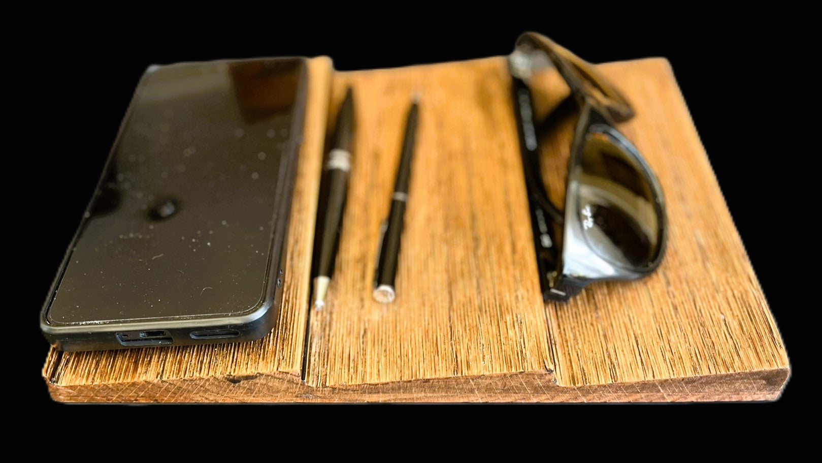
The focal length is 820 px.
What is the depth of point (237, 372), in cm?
28.0
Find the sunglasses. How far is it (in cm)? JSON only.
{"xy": [593, 185], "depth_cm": 31.6}
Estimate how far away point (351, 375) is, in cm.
28.6
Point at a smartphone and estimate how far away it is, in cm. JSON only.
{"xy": [186, 213], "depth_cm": 30.3}
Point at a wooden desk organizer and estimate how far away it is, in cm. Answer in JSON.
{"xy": [480, 271], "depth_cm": 30.9}
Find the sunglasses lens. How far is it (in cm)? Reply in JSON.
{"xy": [618, 202], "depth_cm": 31.6}
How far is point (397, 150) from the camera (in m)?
0.35
